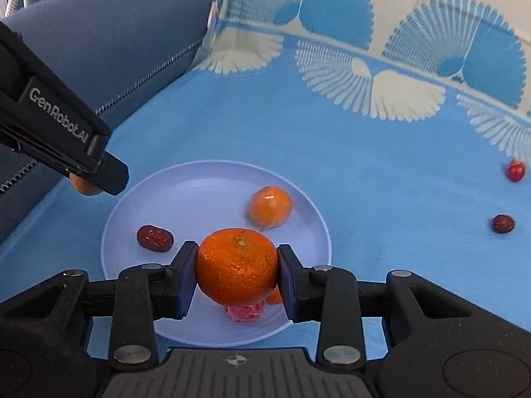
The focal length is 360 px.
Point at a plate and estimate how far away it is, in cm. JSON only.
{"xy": [194, 200], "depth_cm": 35.3}
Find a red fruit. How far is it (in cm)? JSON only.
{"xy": [516, 168], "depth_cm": 37.8}
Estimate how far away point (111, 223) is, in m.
0.304
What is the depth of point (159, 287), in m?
0.097
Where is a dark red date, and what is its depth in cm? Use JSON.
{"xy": [155, 239], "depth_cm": 30.1}
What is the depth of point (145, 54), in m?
0.477
